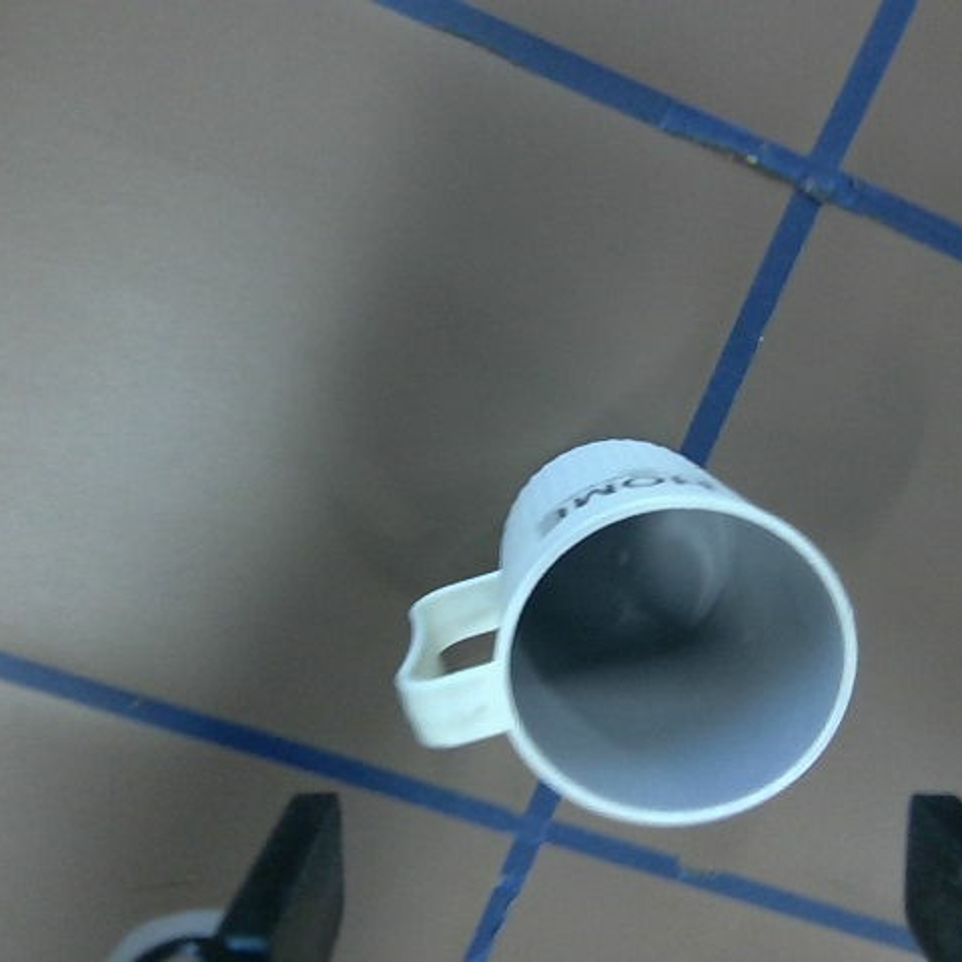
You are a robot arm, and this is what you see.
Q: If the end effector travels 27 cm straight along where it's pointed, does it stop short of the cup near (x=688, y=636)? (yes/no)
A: No.
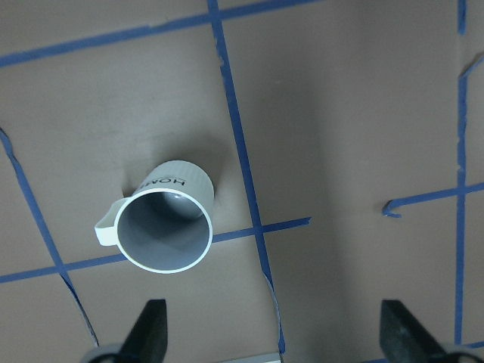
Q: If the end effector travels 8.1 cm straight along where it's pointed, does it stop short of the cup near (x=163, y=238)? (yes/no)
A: Yes.
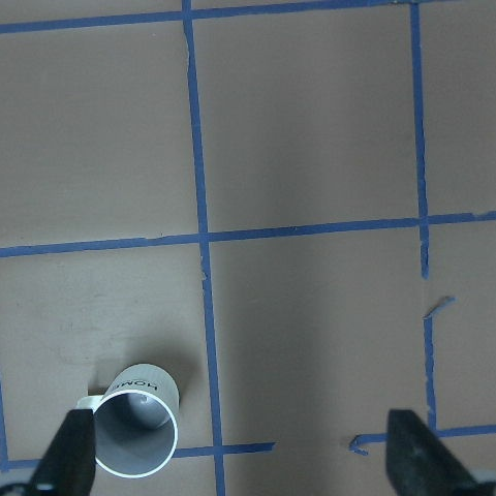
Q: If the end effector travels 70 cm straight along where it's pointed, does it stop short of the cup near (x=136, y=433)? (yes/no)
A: No.
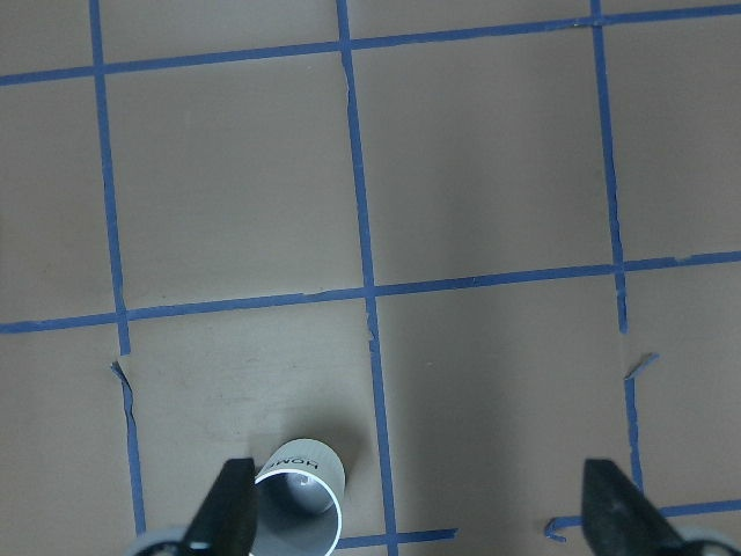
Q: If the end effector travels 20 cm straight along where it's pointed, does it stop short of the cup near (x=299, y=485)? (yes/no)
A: Yes.
